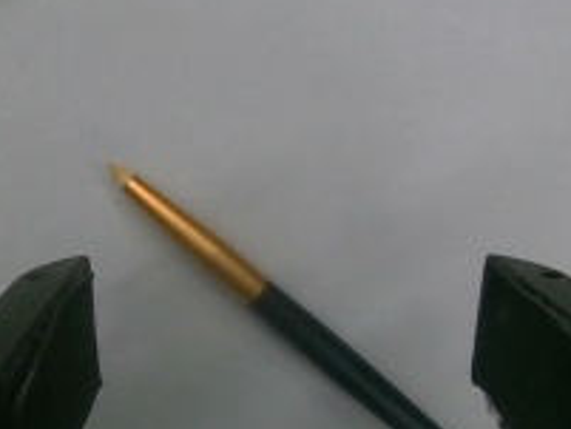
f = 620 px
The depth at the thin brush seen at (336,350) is 5 inches.
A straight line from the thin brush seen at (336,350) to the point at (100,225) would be 2 inches long.
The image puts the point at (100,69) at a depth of 5 inches.
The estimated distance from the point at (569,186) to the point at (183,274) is 4 inches.
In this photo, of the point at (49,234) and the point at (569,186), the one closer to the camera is the point at (49,234).
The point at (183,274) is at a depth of 5 inches.
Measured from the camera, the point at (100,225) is 5 inches away.
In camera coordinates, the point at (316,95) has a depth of 6 inches.
